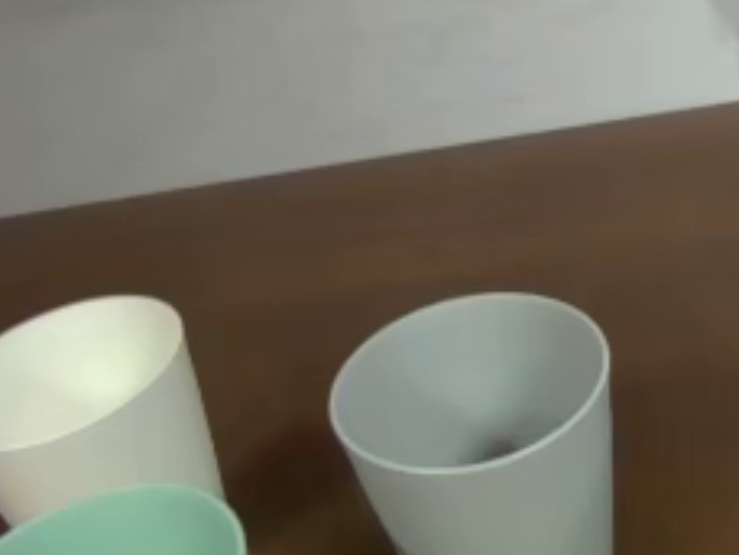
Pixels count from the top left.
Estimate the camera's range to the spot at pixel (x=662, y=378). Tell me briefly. The spot at pixel (x=662, y=378) has a depth from the camera of 0.395 m.
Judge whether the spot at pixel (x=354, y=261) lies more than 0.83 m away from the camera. no
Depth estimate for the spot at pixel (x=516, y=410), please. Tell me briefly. The distance from the camera to the spot at pixel (x=516, y=410) is 0.327 m.
